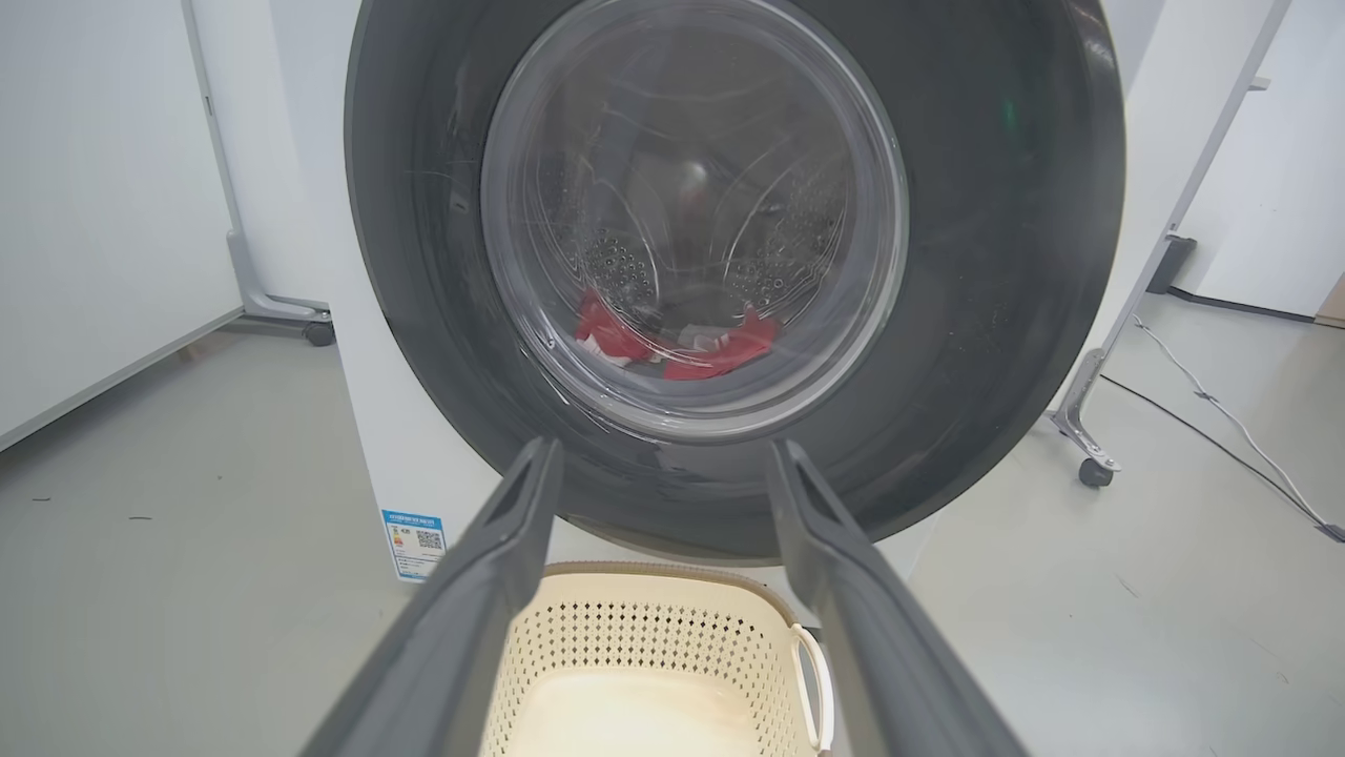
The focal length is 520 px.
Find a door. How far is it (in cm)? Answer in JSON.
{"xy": [1009, 264], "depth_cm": 31.6}
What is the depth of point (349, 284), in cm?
39.0
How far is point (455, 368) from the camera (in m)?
0.40
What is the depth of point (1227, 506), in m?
0.95
